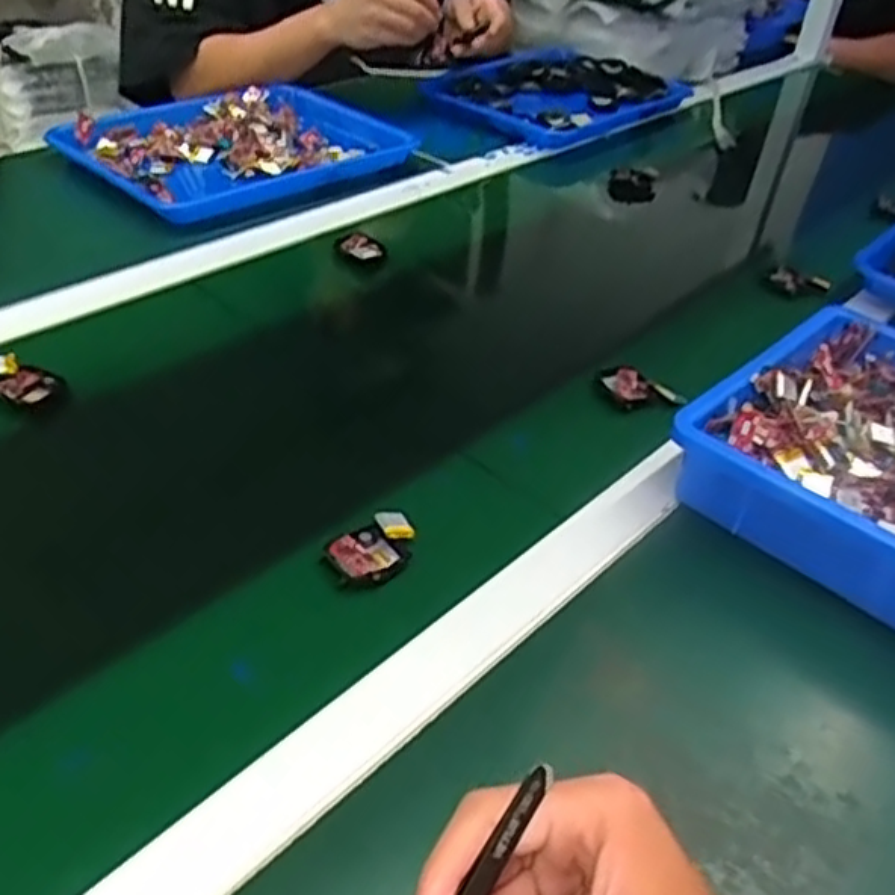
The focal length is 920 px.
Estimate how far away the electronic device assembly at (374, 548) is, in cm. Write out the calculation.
Edges: (335, 574), (414, 527)
Actual size ≈ 5.4 cm
Size in pixels = √((414 − 335)² + (574 − 527)²) = 92 px
Distance = focal length × actual size / size in pixels = 920 × 5.4 / 92 = 54.0 cm
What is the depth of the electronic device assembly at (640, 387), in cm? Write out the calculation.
Edges: (611, 368), (680, 406)
Actual size ≈ 6.1 cm
Size in pixels = √((680 − 611)² + (406 − 368)²) = 79 px
Distance = focal length × actual size / size in pixels = 920 × 6.1 / 79 = 71.0 cm
